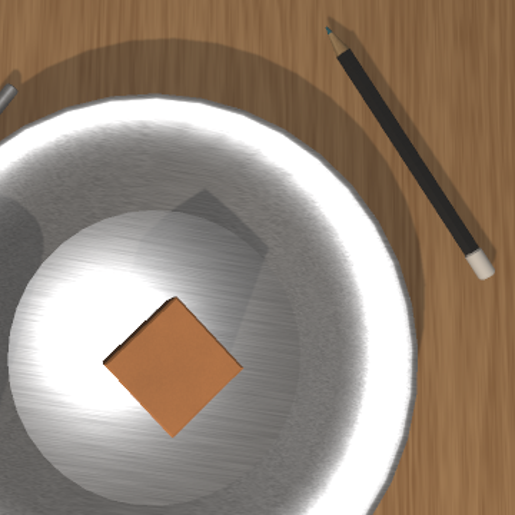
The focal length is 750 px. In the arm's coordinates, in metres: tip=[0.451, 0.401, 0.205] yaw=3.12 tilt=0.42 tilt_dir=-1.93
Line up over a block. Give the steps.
Block: at (172, 365)
Where the gripper would land: (177, 390)
Gap right in the image ~ -0.002 m
Gap up in the image ~ 0.010 m
Image right, in the arm's axes = (cos(yaw), sin(yaw)) = (cos(3.12), sin(3.12)) = (-1.000, 0.022)
Image up, in the arm's axes = (-sin(yaw), cos(yaw)) = (-0.022, -1.000)
Move = gap right * image right + gap up * image up = -0.002 * (-1.000, 0.022) + 0.010 * (-0.022, -1.000) = (0.002, -0.010) m
New position = tip + move = (0.451, 0.401) + (0.002, -0.010) = (0.453, 0.391) m
Distance to move = sqrt(0.002**2 + (-0.010)**2) = 0.010 m
Already lined up (within 0.02 m)? 0.010 < 0.02, so yes
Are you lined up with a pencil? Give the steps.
Pencil: at (412, 159)
Where the gripper would land: (177, 390)
Gap right in the image ~ 0.118 m
Gap up in the image ~ 0.106 m
Image right, in the arm's axes = (cos(yaw), sin(yaw)) = (cos(3.12), sin(3.12)) = (-1.000, 0.022)
Image up, in the arm's axes = (-sin(yaw), cos(yaw)) = (-0.022, -1.000)
Move = gap right * image right + gap up * image up = 0.118 * (-1.000, 0.022) + 0.106 * (-0.022, -1.000) = (-0.120, -0.103) m
New position = tip + move = (0.451, 0.401) + (-0.120, -0.103) = (0.331, 0.298) m
Distance to move = sqrt((-0.120)**2 + (-0.103)**2) = 0.158 m
Lined up (within 0.02 m)? 0.158 >= 0.02, so no
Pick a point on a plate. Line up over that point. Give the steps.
Plate: at (99, 266)
Where the gripper would land: (177, 390)
Gap right in the image ~ -0.031 m
Gap up in the image ~ 0.053 m
Image right, in the arm's axes = (cos(yaw), sin(yaw)) = (cos(3.12), sin(3.12)) = (-1.000, 0.022)
Image up, in the arm's axes = (-sin(yaw), cos(yaw)) = (-0.022, -1.000)
Move = gap right * image right + gap up * image up = -0.031 * (-1.000, 0.022) + 0.053 * (-0.022, -1.000) = (0.030, -0.054) m
New position = tip + move = (0.451, 0.401) + (0.030, -0.054) = (0.481, 0.347) m
Distance to move = sqrt(0.030**2 + (-0.054)**2) = 0.062 m
Already lined up (within 0.02 m)? 0.062 >= 0.02, so no
